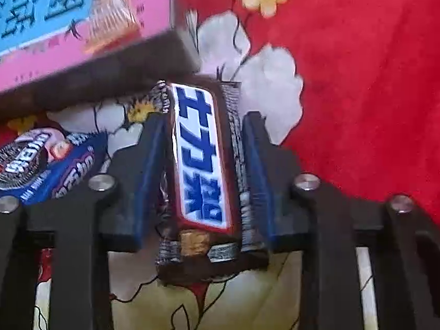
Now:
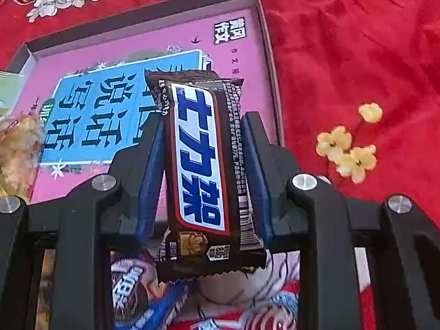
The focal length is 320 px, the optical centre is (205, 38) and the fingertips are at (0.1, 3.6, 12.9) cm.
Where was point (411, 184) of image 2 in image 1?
[331, 14]
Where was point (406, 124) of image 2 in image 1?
out of view
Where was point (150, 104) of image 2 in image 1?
out of view
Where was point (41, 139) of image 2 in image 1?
out of view
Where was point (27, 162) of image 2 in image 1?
out of view
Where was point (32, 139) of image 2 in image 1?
out of view
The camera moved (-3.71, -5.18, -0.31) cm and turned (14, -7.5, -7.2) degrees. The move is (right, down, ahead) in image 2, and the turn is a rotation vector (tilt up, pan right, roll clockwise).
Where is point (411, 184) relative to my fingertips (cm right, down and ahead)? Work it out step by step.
Match in image 1: (331, 14)
Lens distortion: too large to triangulate
Estimated depth ≈ 14.2 cm
Right of the camera ≈ 11.9 cm
Down from the camera ≈ 8.4 cm
From the fingertips = (right, down, depth) − fingertips = (11.9, 8.4, 14.2) − (0.1, 3.6, 12.9) = (11.8, 4.8, 1.3) cm
Between the fingers? no
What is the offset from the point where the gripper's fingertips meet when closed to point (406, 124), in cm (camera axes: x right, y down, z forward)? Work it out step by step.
Match in image 1: out of view, so can't triangulate
Estimated depth ≈ 18.1 cm
Right of the camera ≈ 13.7 cm
Down from the camera ≈ 5.8 cm
From the fingertips = (right, down, depth) − fingertips = (13.7, 5.8, 18.1) − (0.1, 3.6, 12.9) = (13.6, 2.2, 5.2) cm
Between the fingers? no
